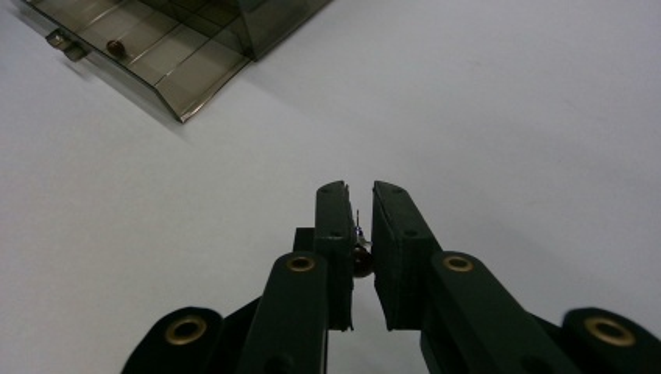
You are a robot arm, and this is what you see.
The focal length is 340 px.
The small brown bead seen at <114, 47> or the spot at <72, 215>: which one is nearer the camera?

spot at <72, 215>

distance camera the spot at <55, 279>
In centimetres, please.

16.7

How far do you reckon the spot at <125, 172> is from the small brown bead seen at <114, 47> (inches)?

4.2

